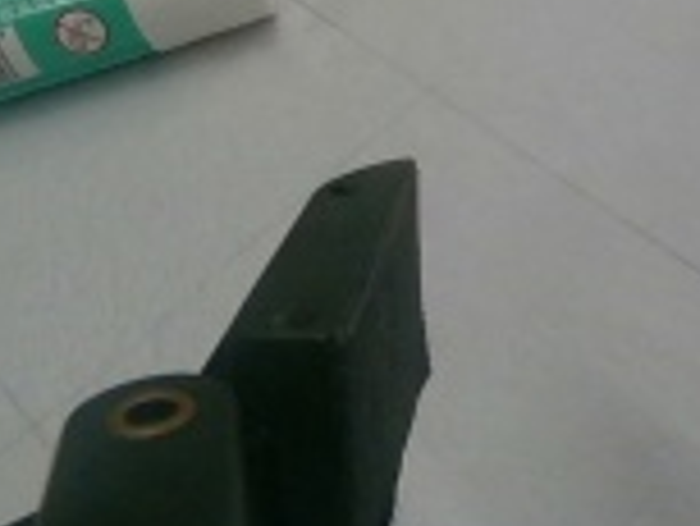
- Would you say the surface at 322,84 sits under 36cm away from the camera? (Y/N)
- Y
- need distance the green-and-white glue stick seen at 11,29 to the surface at 34,112
- Roughly 2.2cm
- Tell which is farther away: the surface at 34,112 or the surface at 656,455.
- The surface at 34,112
- Can you measure the surface at 464,432 to the surface at 322,84?
- Roughly 8.2cm
- I'd like to know which is nearer the camera: the green-and-white glue stick seen at 11,29 or the surface at 464,432.
- The surface at 464,432
